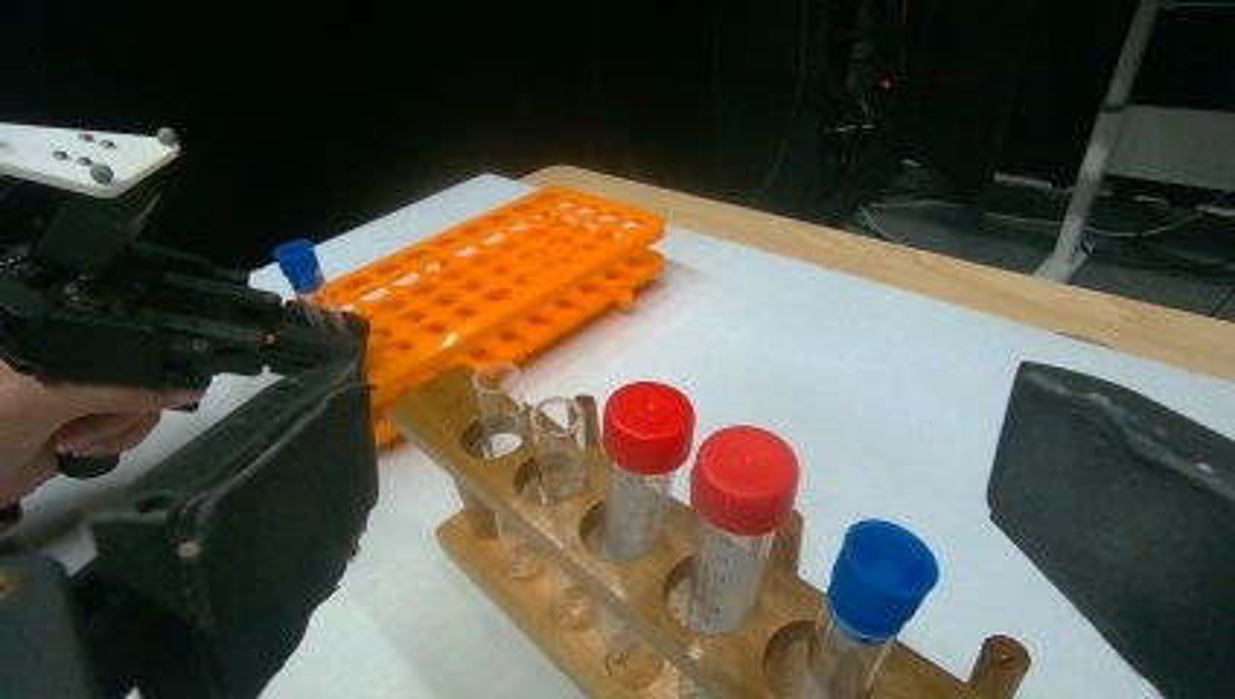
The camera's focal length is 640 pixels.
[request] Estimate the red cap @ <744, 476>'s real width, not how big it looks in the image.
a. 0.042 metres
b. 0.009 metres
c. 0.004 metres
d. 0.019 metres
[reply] d.
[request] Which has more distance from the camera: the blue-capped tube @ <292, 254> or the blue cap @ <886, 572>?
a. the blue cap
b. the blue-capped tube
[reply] b.
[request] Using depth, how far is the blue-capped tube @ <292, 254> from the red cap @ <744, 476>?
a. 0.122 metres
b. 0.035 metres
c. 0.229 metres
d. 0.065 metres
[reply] c.
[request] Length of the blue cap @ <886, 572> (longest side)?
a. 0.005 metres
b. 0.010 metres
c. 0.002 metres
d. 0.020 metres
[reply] d.
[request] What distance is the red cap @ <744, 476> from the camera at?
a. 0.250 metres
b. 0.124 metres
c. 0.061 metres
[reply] b.
